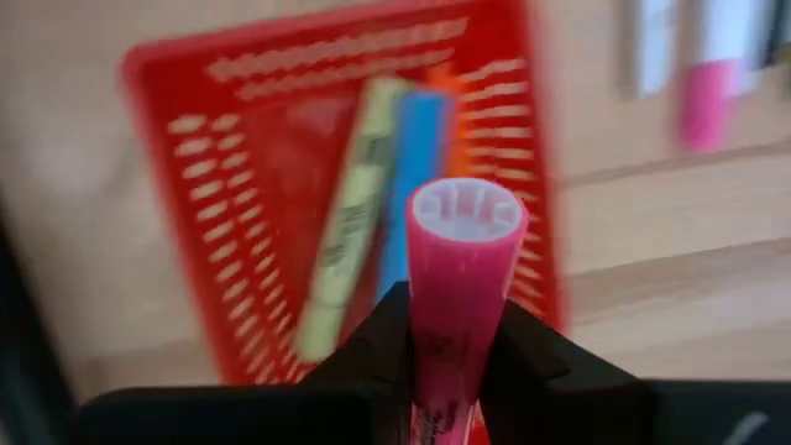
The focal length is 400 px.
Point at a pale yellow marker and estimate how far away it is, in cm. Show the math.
Location: (368, 161)
Edge pixels: (311, 361), (393, 78)
Apparent span = √((393 − 311)² + (361 − 78)²) = 295 px
Actual span ≈ 13.3 cm
Distance from the camera = focal length × actual span ÷ apparent span = 400 × 13.3 ÷ 295 = 18.0 cm
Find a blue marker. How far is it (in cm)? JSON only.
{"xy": [422, 134], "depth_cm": 16.6}
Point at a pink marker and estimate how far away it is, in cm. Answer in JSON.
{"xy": [707, 111], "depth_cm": 18.3}
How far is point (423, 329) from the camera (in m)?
0.079
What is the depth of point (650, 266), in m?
0.206
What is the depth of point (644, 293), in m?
0.210
